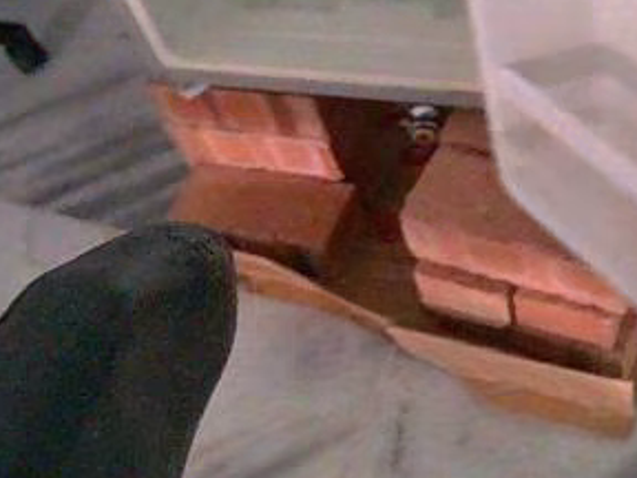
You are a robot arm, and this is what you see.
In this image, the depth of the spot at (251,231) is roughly 1016 mm.
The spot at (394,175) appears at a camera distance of 1080 mm.
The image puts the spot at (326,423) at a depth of 922 mm.
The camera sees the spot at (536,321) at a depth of 815 mm.
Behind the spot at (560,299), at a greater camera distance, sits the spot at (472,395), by 120 mm.
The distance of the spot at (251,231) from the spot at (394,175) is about 188 mm.
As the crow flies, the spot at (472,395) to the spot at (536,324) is 118 mm.
